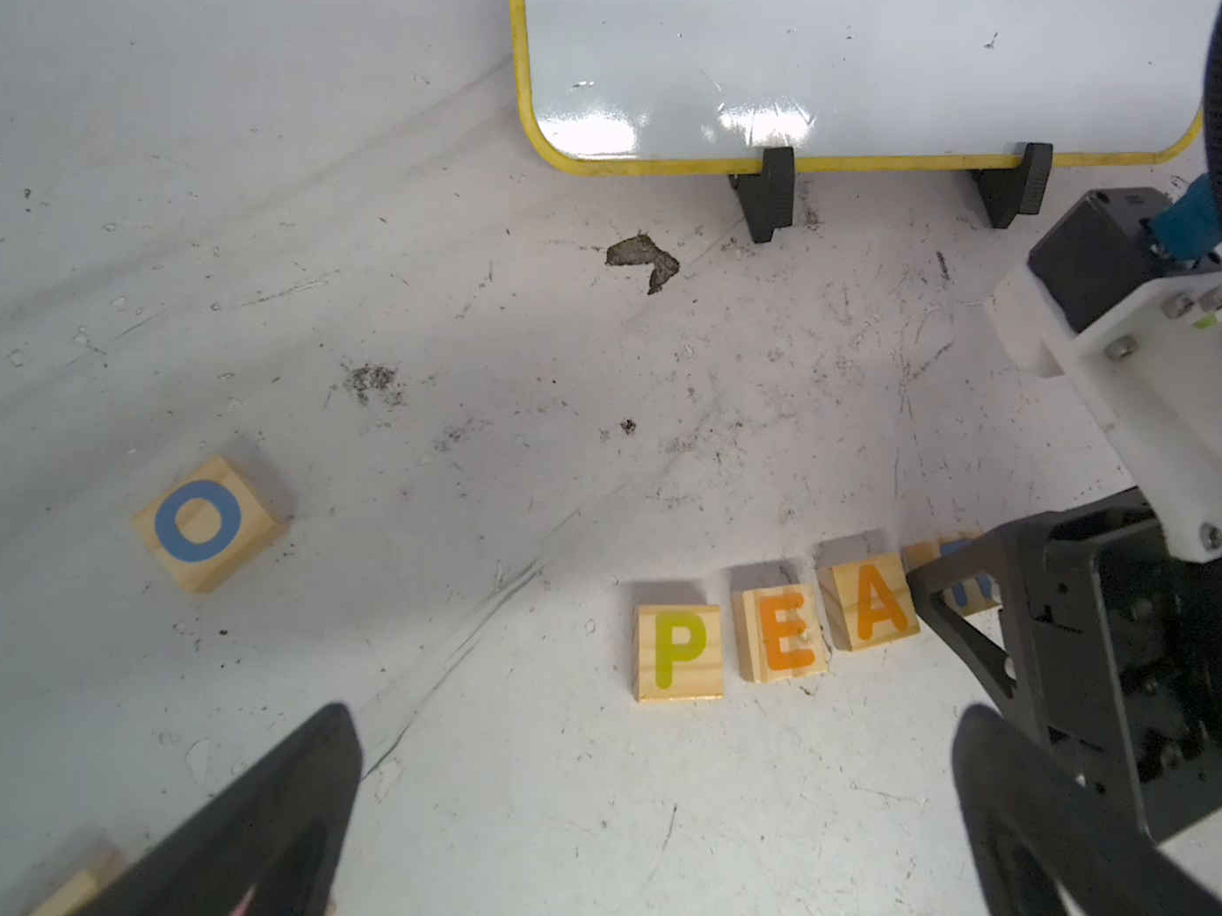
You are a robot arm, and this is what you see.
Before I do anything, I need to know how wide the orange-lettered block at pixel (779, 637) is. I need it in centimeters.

3.1 cm or so.

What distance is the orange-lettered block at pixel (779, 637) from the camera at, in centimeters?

21.5 cm, roughly.

